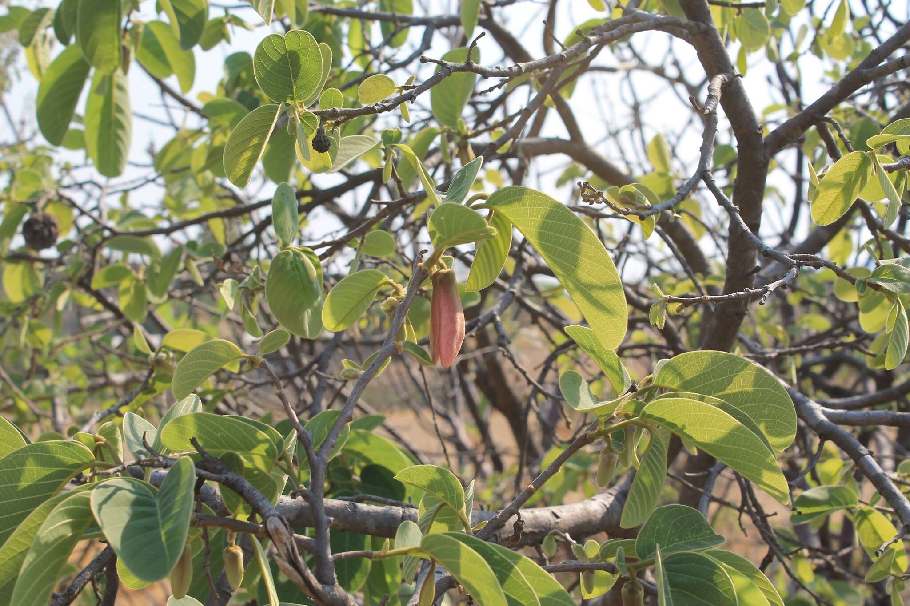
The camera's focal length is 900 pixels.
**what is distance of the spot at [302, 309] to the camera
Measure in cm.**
45.2

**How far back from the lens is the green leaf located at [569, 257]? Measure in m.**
0.383

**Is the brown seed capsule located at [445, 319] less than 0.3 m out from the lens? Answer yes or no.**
No.

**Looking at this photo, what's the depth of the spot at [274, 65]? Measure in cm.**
41.6

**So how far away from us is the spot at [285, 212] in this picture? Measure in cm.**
45.1

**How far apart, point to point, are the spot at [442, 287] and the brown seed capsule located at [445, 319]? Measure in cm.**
1.5

